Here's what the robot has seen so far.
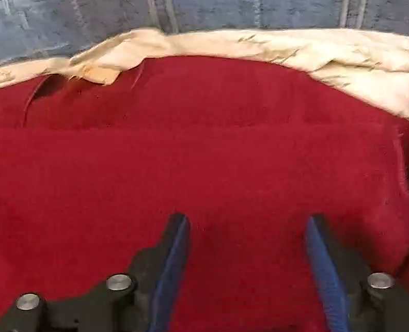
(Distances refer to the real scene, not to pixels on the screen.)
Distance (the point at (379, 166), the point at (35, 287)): 6.9 inches.
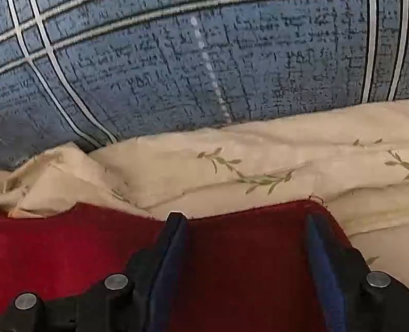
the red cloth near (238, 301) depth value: 4.1 inches.
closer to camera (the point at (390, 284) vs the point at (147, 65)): The point at (390, 284).
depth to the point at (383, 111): 5.3 inches.
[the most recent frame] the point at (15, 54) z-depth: 5.3 inches.
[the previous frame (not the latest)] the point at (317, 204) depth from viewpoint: 5.1 inches.
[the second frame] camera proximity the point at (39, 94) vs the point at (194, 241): The point at (194, 241).
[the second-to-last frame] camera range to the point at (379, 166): 5.1 inches.
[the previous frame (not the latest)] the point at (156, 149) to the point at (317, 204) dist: 3.2 inches.
